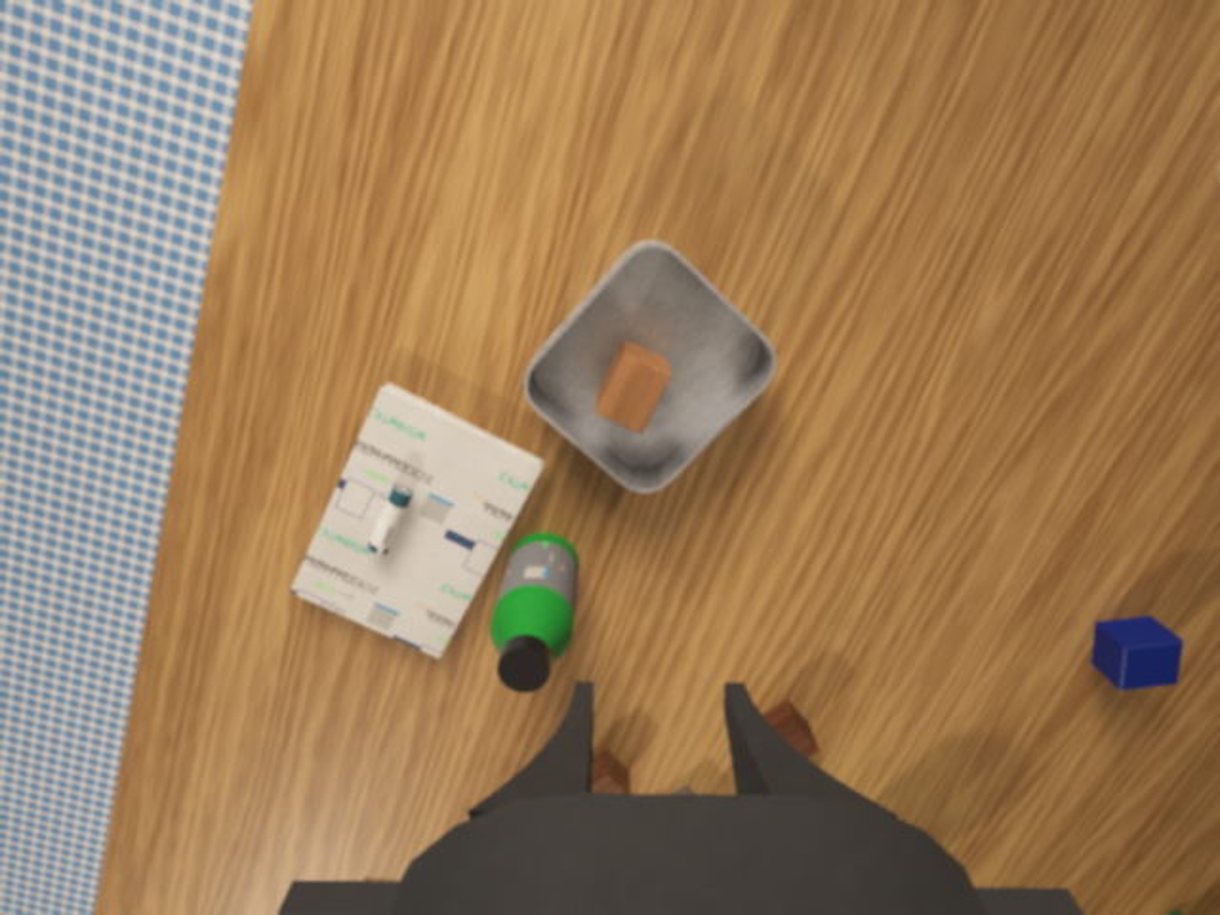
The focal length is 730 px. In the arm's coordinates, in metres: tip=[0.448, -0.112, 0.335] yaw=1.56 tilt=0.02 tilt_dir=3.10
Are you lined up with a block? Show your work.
Block: at (633, 387)
Where the gripper would land: (630, 378)
Error right in the picture ≈ 0.002 m
Error up in the picture ≈ -0.006 m
Picture right, in the arm's axes = (cos(yaw), sin(yaw)) = (cos(1.56), sin(1.56)) = (0.011, 1.000)
Picture up, in the arm's axes = (-sin(yaw), cos(yaw)) = (-1.000, 0.011)
Move = error right · picture right + error up · picture up = 0.002 · (0.011, 1.000) + (-0.006) · (-1.000, 0.011) = (0.006, 0.002) m
New position = tip + move = (0.448, -0.112) + (0.006, 0.002) = (0.454, -0.110) m
Length of the move = √(0.006² + 0.002²) = 0.006 m
Lined up (within 0.02 m)? 0.006 < 0.02, so yes
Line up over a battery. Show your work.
Battery: at (389, 519)
Where the gripper would land: (630, 378)
Error right in the picture ≈ -0.160 m
Error up in the picture ≈ -0.104 m
Picture right, in the arm's axes = (cos(yaw), sin(yaw)) = (cos(1.56), sin(1.56)) = (0.011, 1.000)
Picture up, in the arm's axes = (-sin(yaw), cos(yaw)) = (-1.000, 0.011)
Move = error right · picture right + error up · picture up = -0.160 · (0.011, 1.000) + (-0.104) · (-1.000, 0.011) = (0.102, -0.161) m
New position = tip + move = (0.448, -0.112) + (0.102, -0.161) = (0.550, -0.273) m
Length of the move = √(0.102² + (-0.161)²) = 0.191 m
Lined up before moving (within 0.02 m)? 0.191 ≥ 0.02, so no
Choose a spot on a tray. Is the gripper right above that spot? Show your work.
Tray: at (668, 330)
Where the gripper would land: (630, 378)
Error right in the picture ≈ 0.025 m
Error up in the picture ≈ 0.020 m
Picture right, in the arm's axes = (cos(yaw), sin(yaw)) = (cos(1.56), sin(1.56)) = (0.011, 1.000)
Picture up, in the arm's axes = (-sin(yaw), cos(yaw)) = (-1.000, 0.011)
Move = error right · picture right + error up · picture up = 0.025 · (0.011, 1.000) + 0.020 · (-1.000, 0.011) = (-0.020, 0.025) m
New position = tip + move = (0.448, -0.112) + (-0.020, 0.025) = (0.428, -0.087) m
Length of the move = √((-0.020)² + 0.025²) = 0.032 m
Lined up (within 0.02 m)? 0.032 ≥ 0.02, so no
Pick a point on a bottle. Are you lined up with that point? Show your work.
Bottle: at (534, 610)
Where the gripper would land: (630, 378)
Error right in the picture ≈ -0.056 m
Error up in the picture ≈ -0.130 m
Picture right, in the arm's axes = (cos(yaw), sin(yaw)) = (cos(1.56), sin(1.56)) = (0.011, 1.000)
Picture up, in the arm's axes = (-sin(yaw), cos(yaw)) = (-1.000, 0.011)
Move = error right · picture right + error up · picture up = -0.056 · (0.011, 1.000) + (-0.130) · (-1.000, 0.011) = (0.129, -0.057) m
New position = tip + move = (0.448, -0.112) + (0.129, -0.057) = (0.577, -0.169) m
Length of the move = √(0.129² + (-0.057)²) = 0.141 m
Lined up (within 0.02 m)? 0.141 ≥ 0.02, so no
